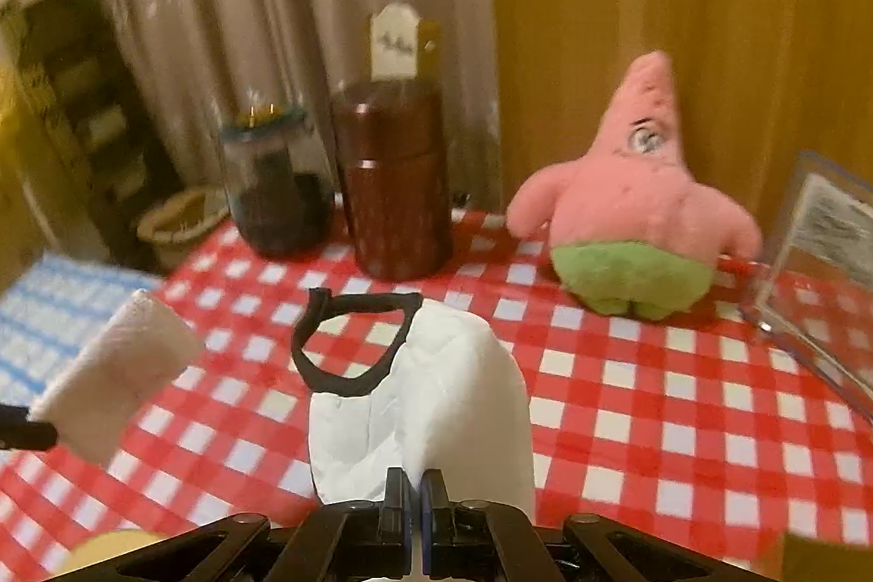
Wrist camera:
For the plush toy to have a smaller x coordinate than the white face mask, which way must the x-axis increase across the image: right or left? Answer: left
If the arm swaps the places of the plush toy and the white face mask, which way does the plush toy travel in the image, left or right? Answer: left
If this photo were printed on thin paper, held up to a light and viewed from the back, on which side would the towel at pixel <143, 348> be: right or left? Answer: right
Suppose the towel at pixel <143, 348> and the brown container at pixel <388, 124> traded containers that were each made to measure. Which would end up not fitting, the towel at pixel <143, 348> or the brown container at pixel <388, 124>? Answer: the brown container
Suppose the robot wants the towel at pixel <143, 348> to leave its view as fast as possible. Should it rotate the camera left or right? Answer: right
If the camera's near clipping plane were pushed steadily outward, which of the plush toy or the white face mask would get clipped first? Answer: the white face mask
